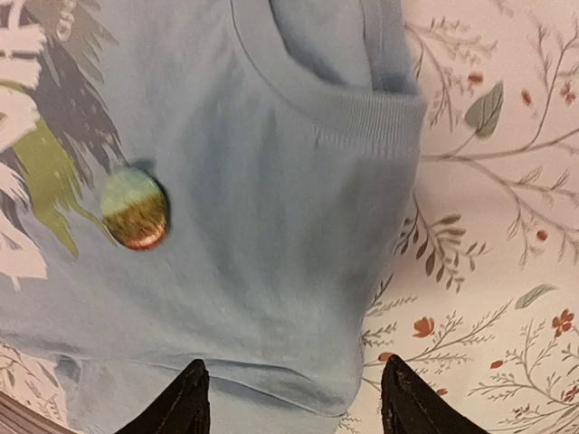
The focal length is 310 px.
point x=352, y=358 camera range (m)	0.144
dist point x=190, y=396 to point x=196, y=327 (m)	0.076
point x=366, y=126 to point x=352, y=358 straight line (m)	0.112
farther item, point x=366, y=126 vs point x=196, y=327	point x=196, y=327
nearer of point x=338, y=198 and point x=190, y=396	point x=190, y=396
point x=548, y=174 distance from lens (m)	0.118
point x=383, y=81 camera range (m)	0.121
